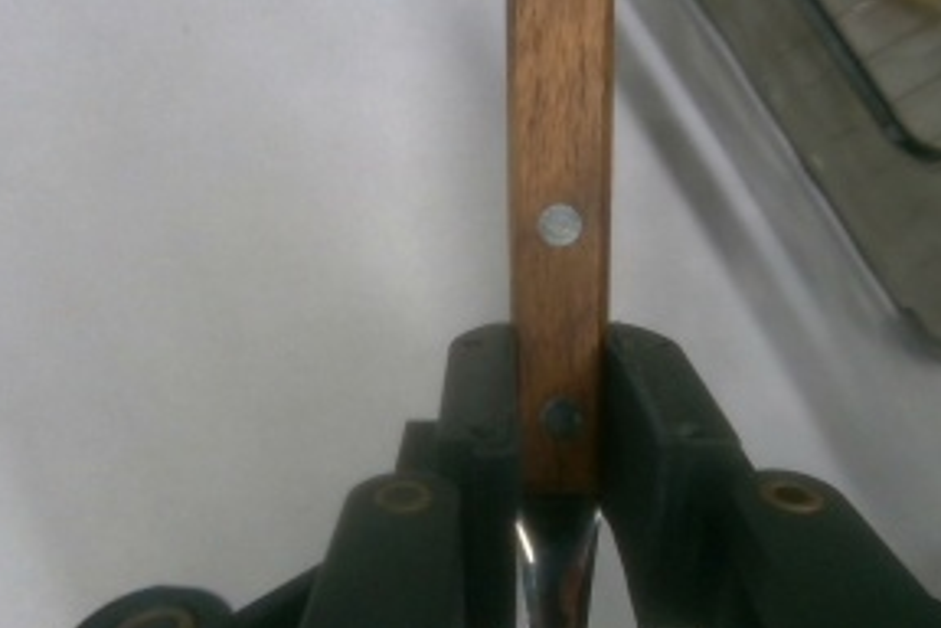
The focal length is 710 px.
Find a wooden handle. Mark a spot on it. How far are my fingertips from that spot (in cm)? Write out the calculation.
Where the fingertips would meet: at (551, 375), depth ≈ 11.2 cm
Wooden handle: at (550, 129), depth ≈ 8.1 cm
Ahead = object depth - fingertip depth = 8.1 - 11.2 = -3.1 cm
Right of the fingertips ≈ -0.3 cm
Down from the fingertips ≈ -3.0 cm
Distance = √(ahead² + right² + down²) = √((-3.1)² + (-0.3)² + (-3.0)²) = 4.3 cm
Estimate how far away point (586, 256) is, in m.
0.082
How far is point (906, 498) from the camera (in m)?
0.133
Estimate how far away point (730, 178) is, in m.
0.141
